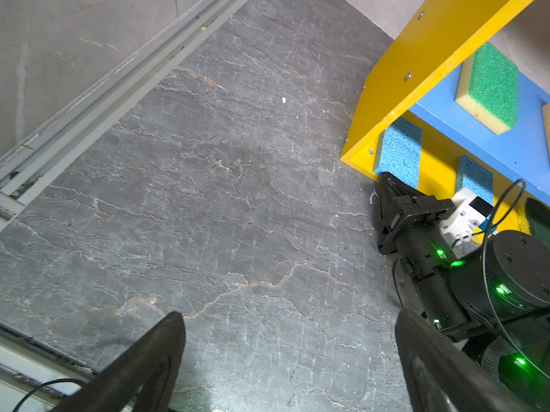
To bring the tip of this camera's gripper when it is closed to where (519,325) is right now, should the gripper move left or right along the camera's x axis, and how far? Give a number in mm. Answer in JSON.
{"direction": "right", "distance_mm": 196}

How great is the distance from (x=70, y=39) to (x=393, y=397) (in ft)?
1.854

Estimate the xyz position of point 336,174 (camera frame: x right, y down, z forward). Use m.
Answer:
(0.097, -0.047, 0.355)

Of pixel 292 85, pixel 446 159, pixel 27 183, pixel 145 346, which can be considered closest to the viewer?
pixel 145 346

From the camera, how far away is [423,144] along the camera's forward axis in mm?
409

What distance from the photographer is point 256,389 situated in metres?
0.255

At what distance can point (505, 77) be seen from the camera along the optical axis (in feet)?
0.864

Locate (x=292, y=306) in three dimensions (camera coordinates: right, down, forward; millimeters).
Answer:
(23, 115, 287)

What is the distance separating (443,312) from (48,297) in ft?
1.257

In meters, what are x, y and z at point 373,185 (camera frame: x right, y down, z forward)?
(0.165, -0.033, 0.370)

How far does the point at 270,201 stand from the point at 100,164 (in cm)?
19.9

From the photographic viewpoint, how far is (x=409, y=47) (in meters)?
0.289

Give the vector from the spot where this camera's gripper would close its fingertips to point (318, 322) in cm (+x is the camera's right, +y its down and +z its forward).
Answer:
(4.9, 8.8, 19.3)

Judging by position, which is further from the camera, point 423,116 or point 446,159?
point 446,159

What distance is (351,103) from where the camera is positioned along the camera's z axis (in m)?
0.405

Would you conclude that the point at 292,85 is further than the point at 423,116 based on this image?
Yes

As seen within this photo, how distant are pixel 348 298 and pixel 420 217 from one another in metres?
0.134

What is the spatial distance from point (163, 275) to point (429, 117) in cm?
33.5

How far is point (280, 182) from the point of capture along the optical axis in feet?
1.074

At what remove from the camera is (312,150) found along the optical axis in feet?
1.169

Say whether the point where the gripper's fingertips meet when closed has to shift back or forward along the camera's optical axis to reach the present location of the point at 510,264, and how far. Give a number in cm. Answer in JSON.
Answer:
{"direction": "forward", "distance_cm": 7.3}

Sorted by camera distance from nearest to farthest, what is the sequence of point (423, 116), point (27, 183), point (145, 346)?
point (145, 346)
point (423, 116)
point (27, 183)

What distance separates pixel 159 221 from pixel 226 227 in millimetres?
75

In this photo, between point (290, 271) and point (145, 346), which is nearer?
point (145, 346)

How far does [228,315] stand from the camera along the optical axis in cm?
26.7

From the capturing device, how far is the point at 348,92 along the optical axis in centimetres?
41.2

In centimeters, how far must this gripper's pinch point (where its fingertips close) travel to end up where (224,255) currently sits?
19.8
